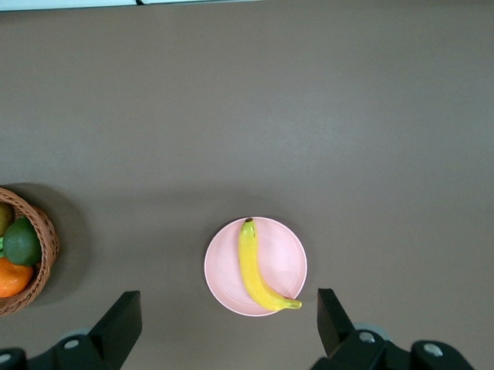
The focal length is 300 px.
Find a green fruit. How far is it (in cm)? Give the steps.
Position in the image: (21, 242)
Opposite edges: (12, 223), (29, 266)
Apparent size = √((29 - 12)² + (266 - 223)²) = 46 px
Physical size ≈ 8.2 cm
Depth = focal length · physical size / apparent size = 300 · 8.2 / 46 = 53.5 cm
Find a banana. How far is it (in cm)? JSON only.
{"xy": [266, 297], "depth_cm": 56.5}
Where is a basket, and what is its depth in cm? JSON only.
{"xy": [42, 267], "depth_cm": 52.9}
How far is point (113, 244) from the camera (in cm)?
59.2
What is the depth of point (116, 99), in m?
0.569
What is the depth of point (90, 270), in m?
0.597
